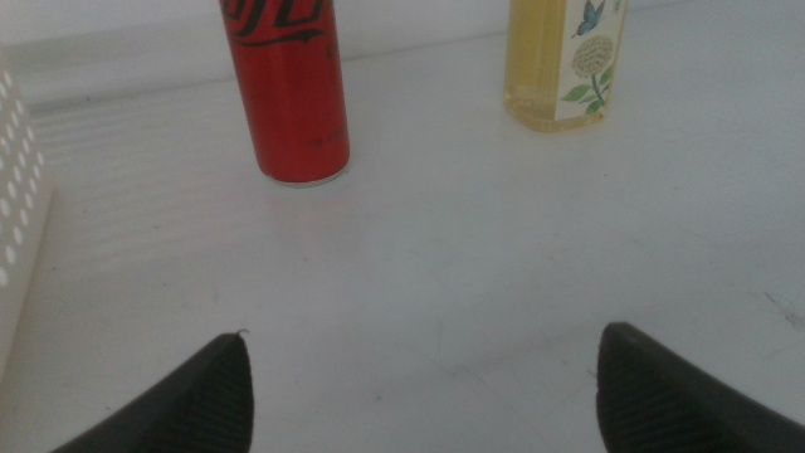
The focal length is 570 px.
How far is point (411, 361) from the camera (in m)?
0.238
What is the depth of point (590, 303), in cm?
26.0
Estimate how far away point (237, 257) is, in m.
0.296
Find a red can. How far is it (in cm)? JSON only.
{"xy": [281, 30], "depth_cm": 26.5}
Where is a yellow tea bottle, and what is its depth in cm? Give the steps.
Position in the image: (562, 30)
Edge pixels: (507, 61), (614, 67)
Size in pixels = √((614 - 507)² + (67 - 61)²) = 107 px
Real size ≈ 6.7 cm
Distance = focal length × real size / size in pixels = 570 × 6.7 / 107 = 35.7 cm
